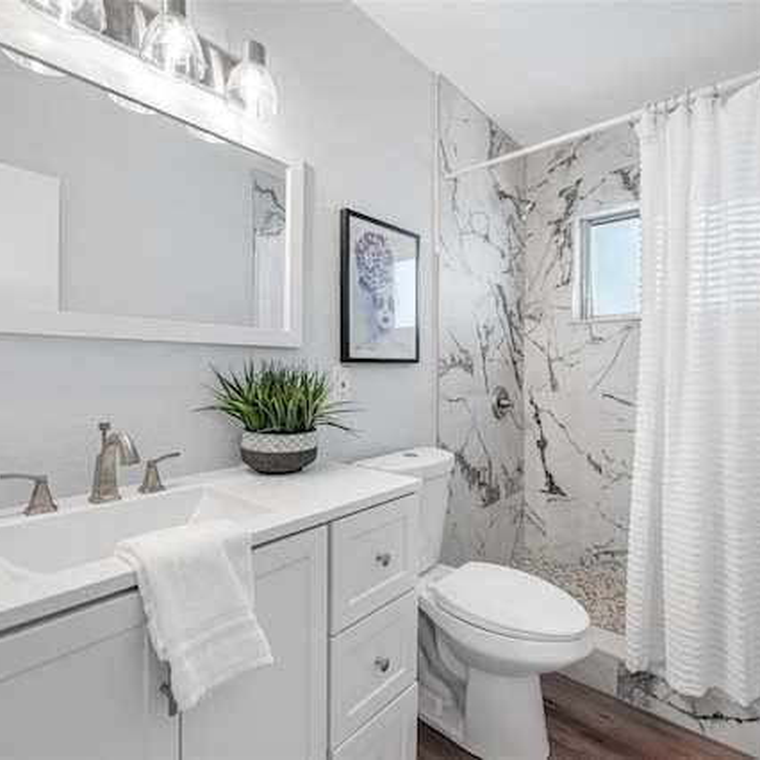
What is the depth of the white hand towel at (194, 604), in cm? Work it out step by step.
Edge pixels: (128, 538), (194, 707)
True span ≈ 28.3 cm
Apparent span = sqrt((194 - 128)^2 + (707 - 538)^2) = 181 px
Focal length ≈ 480 px
Depth = focal length * true span / apparent span = 480 * 28.3 / 181 = 75.0 cm
